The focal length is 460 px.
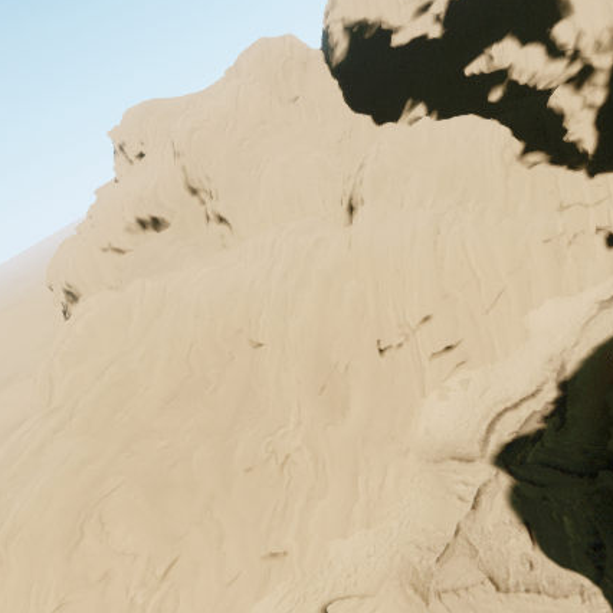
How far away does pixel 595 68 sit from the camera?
30980mm

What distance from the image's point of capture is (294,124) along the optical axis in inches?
1880

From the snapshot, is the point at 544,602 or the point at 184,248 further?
the point at 184,248

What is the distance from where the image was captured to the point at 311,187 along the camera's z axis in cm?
3967

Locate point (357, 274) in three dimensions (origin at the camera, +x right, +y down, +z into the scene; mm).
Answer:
(3704, -2544, 33626)

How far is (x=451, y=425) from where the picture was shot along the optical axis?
99.5 ft

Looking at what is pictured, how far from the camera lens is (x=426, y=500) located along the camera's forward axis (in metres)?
27.1

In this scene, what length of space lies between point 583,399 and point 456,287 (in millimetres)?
9667

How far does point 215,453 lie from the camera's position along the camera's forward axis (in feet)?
92.1

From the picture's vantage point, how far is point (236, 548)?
27.0 metres

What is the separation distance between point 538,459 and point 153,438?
69.7 feet

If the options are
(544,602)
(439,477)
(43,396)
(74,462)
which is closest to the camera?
(544,602)

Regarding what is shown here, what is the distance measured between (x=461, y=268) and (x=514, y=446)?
11464 mm

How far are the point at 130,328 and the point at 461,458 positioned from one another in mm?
22851

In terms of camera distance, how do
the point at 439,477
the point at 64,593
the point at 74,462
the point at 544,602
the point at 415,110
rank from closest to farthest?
the point at 544,602, the point at 64,593, the point at 74,462, the point at 439,477, the point at 415,110

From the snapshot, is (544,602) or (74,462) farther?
(74,462)

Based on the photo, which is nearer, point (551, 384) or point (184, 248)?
point (551, 384)

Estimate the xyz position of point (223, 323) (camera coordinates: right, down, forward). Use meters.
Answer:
(-5.61, 0.92, 31.51)

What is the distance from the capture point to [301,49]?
48.9 meters

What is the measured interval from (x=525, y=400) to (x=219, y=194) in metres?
29.3

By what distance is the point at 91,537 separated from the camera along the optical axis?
78.8ft

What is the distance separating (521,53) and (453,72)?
7.13 metres

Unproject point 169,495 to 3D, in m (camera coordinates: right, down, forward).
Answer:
(-7.27, 9.74, 25.84)
